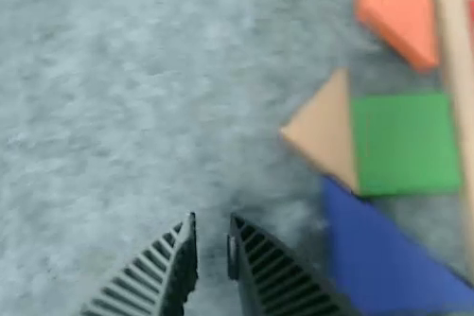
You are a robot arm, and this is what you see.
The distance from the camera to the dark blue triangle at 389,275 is 13.7 centimeters.
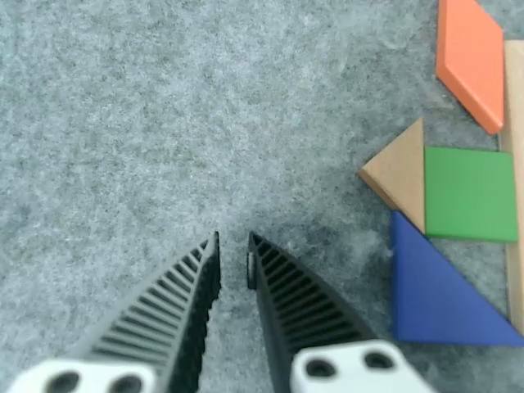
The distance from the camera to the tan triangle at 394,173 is 14.6 centimeters.
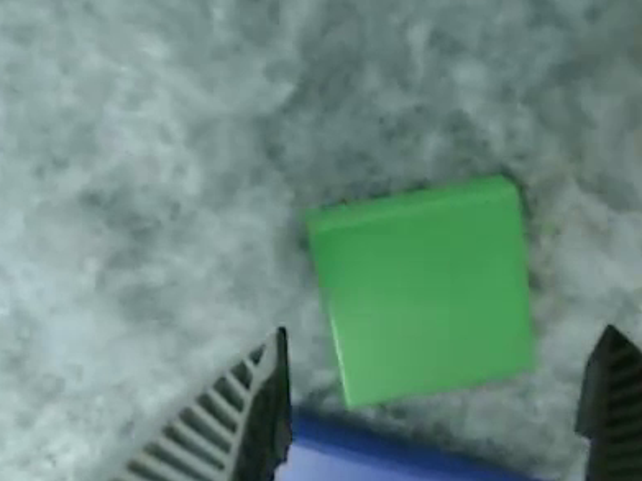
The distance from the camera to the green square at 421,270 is 12.5 centimeters.
